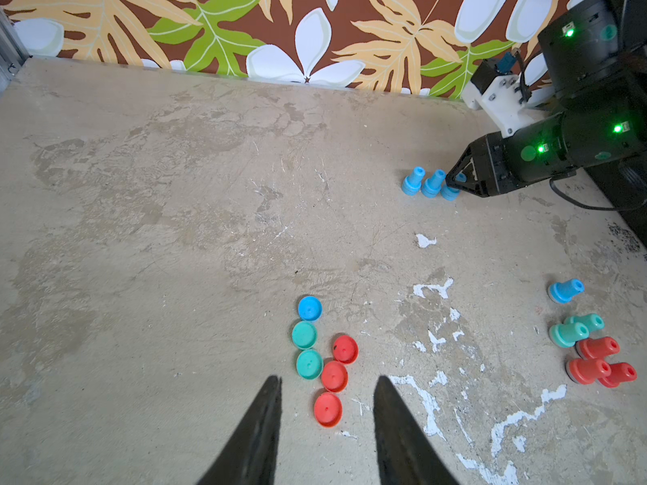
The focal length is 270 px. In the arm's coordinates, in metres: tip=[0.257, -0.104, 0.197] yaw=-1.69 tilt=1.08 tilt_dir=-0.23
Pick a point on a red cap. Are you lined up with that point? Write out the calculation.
Red cap: at (329, 403)
Where the gripper would land if it went straight down: (289, 419)
Offset right in the picture ≈ 0.037 m
Offset up in the picture ≈ 0.012 m
Picture right, in the arm's axes = (cos(yaw), sin(yaw)) = (cos(-1.69), sin(-1.69)) = (-0.119, -0.993)
Picture up, in the arm's axes = (-sin(yaw), cos(yaw)) = (0.993, -0.119)
Move = offset right × picture right + offset up × picture up = 0.037 × (-0.119, -0.993) + 0.012 × (0.993, -0.119) = (0.008, -0.038) m
New position = tip + move = (0.257, -0.104) + (0.008, -0.038) = (0.265, -0.142) m
Distance to move = √(0.008² + (-0.038)²) = 0.039 m
Lined up (within 0.02 m)? 0.039 ≥ 0.02, so no
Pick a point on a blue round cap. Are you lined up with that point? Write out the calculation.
Blue round cap: at (310, 307)
Where the gripper would land if it went straight down: (289, 419)
Offset right in the picture ≈ 0.016 m
Offset up in the picture ≈ 0.098 m
Picture right, in the arm's axes = (cos(yaw), sin(yaw)) = (cos(-1.69), sin(-1.69)) = (-0.119, -0.993)
Picture up, in the arm's axes = (-sin(yaw), cos(yaw)) = (0.993, -0.119)
Move = offset right × picture right + offset up × picture up = 0.016 × (-0.119, -0.993) + 0.098 × (0.993, -0.119) = (0.095, -0.028) m
New position = tip + move = (0.257, -0.104) + (0.095, -0.028) = (0.352, -0.132) m
Distance to move = √(0.095² + (-0.028)²) = 0.099 m
Lined up (within 0.02 m)? 0.099 ≥ 0.02, so no
